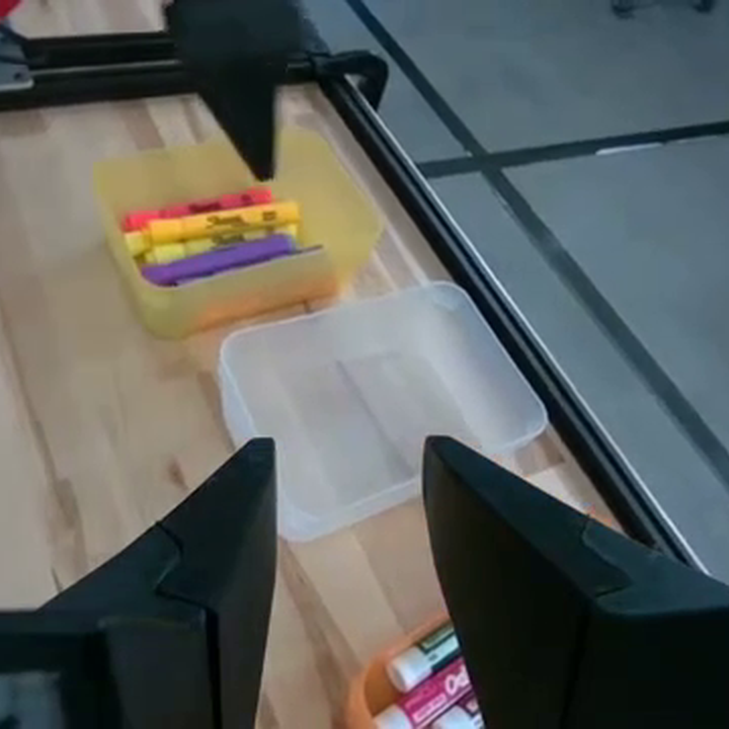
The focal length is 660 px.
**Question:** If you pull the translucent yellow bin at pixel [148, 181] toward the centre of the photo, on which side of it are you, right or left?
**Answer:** right

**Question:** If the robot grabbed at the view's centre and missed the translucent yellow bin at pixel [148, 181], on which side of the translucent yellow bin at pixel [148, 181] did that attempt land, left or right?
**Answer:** right

